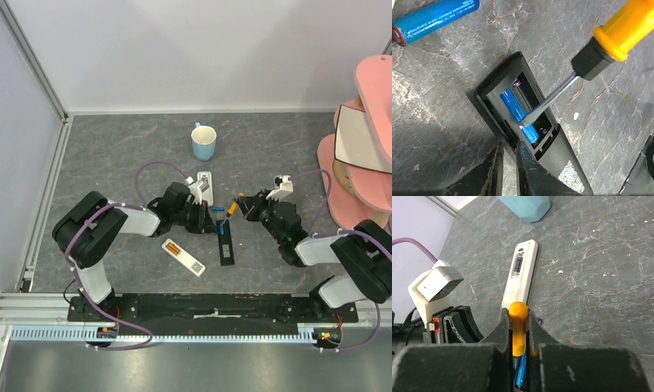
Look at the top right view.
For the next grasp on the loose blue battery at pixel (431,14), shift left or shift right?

left

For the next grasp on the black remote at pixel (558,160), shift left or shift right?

right

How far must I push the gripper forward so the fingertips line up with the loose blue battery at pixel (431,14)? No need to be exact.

approx. 2 centimeters

